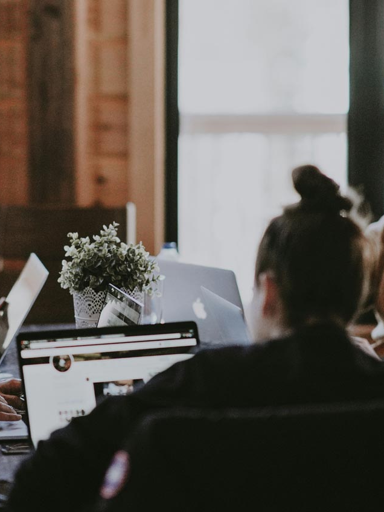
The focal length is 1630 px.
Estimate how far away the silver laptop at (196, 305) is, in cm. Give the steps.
Opposite edges: (160, 302), (242, 302)
True span ~ 17.1 cm
Span in pixels = 242 - 160 = 82 px
Distance from the camera = focal length * true span / span in pixels = 1630 * 17.1 / 82 = 339.9 cm
